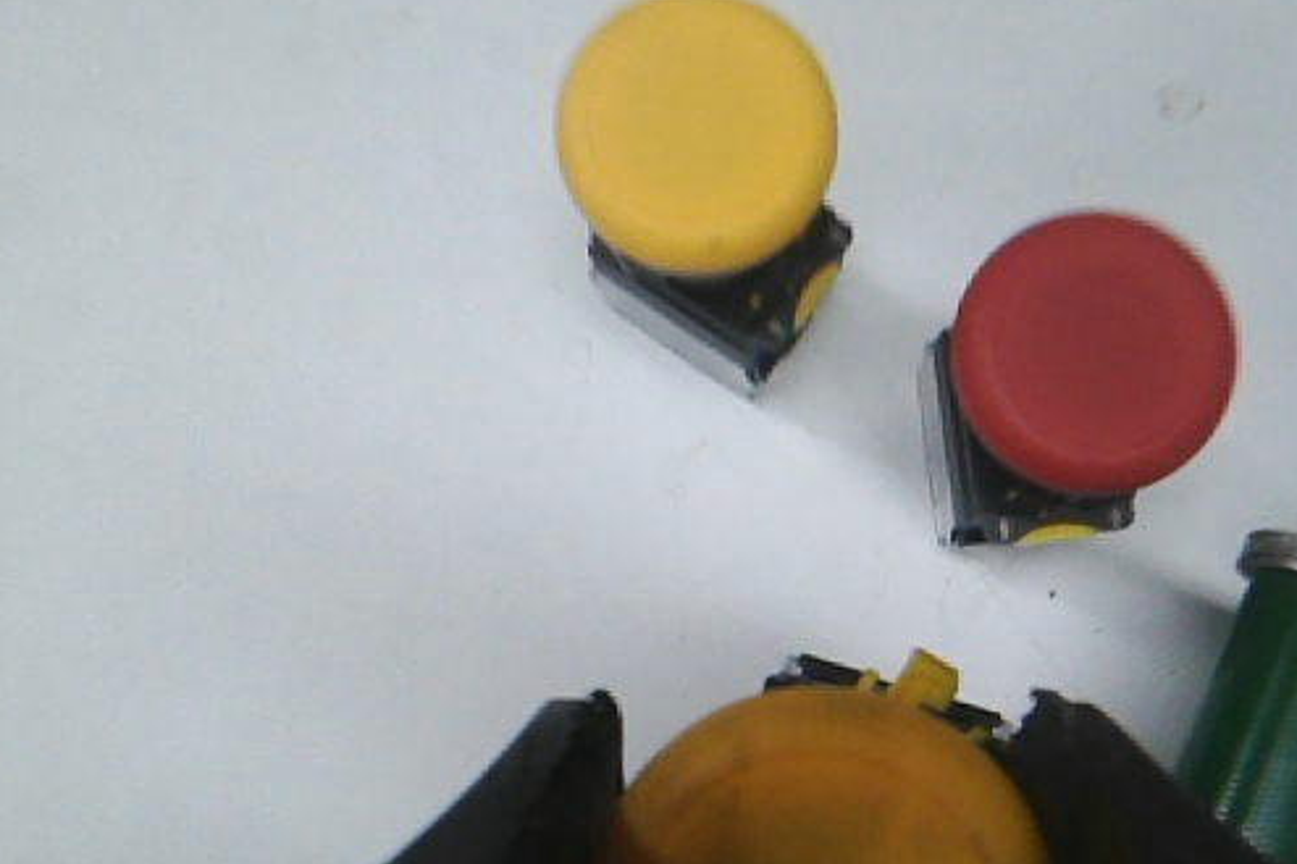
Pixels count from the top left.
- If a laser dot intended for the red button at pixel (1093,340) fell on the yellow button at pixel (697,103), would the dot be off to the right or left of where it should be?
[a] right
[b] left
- [b] left
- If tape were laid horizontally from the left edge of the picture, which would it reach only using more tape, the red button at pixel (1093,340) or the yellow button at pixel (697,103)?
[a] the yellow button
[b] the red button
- [b] the red button
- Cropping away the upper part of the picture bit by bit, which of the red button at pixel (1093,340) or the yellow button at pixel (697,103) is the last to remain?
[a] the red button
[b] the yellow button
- [a] the red button
